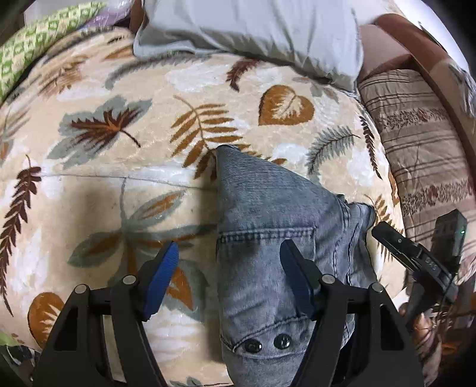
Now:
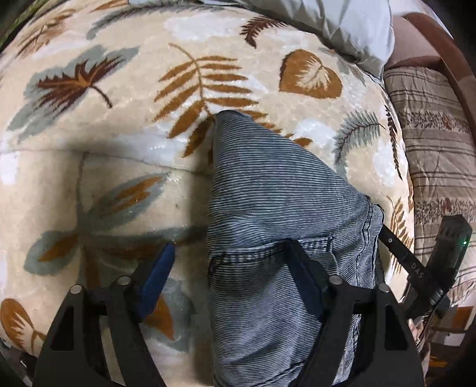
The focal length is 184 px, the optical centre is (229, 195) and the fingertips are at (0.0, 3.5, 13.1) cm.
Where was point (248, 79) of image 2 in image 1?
[234, 120]
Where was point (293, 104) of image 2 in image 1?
[270, 133]
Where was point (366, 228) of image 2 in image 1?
[344, 220]
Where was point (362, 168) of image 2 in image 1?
[335, 175]
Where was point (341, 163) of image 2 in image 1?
[314, 173]
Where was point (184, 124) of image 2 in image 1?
[192, 158]
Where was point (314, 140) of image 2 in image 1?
[288, 158]
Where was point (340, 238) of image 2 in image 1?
[321, 228]
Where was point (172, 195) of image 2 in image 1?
[188, 204]
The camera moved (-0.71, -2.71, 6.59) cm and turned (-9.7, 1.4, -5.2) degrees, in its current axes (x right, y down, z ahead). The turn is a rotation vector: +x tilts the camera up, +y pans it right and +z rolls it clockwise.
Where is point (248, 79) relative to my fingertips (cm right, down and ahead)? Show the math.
In image 1: (234, 120)
Lens distortion: too large to triangulate
Depth ≈ 17.2 cm
Right of the camera ≈ 2.1 cm
Down from the camera ≈ -12.7 cm
From the fingertips = (right, down, depth) - fingertips = (2.1, -12.7, 17.2) - (0.0, 3.5, 13.1) = (2.1, -16.2, 4.1) cm
Between the fingers? no
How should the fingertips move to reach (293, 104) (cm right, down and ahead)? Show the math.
In image 1: (270, 133)
Lens distortion: too large to triangulate
Depth ≈ 18.6 cm
Right of the camera ≈ 7.5 cm
Down from the camera ≈ -10.6 cm
From the fingertips = (right, down, depth) - fingertips = (7.5, -10.6, 18.6) - (0.0, 3.5, 13.1) = (7.5, -14.1, 5.5) cm
Between the fingers? no
